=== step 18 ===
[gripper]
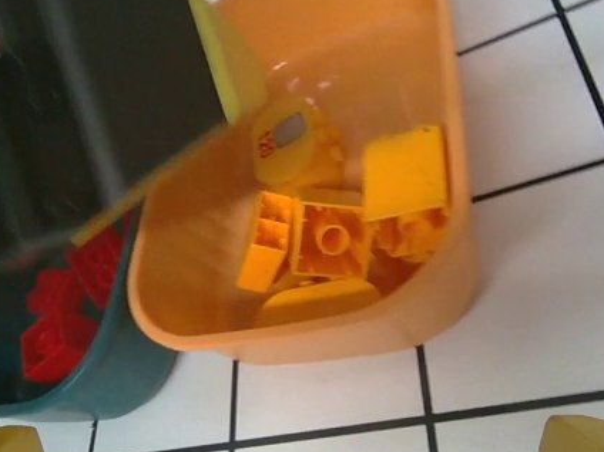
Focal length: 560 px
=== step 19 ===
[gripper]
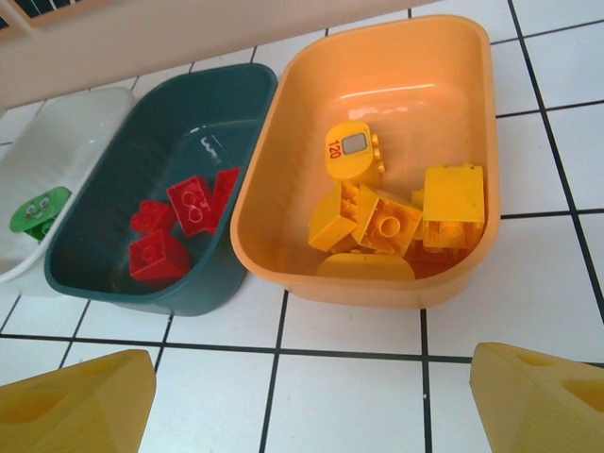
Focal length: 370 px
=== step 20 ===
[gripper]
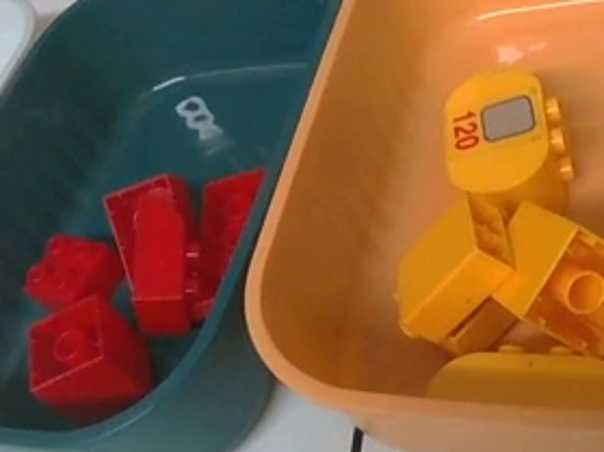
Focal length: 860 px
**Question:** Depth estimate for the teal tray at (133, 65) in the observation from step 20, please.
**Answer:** 452 millimetres

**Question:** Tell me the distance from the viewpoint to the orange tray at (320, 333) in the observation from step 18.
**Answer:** 202 millimetres

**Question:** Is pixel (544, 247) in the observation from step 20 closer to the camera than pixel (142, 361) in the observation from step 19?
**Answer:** no

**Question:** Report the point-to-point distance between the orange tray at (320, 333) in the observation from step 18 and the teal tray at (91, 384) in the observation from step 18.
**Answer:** 128 millimetres

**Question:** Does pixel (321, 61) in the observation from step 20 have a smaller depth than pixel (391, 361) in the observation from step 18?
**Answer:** no

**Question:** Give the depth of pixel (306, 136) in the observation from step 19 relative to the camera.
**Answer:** 351 millimetres

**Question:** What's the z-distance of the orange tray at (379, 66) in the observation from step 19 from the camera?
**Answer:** 344 millimetres

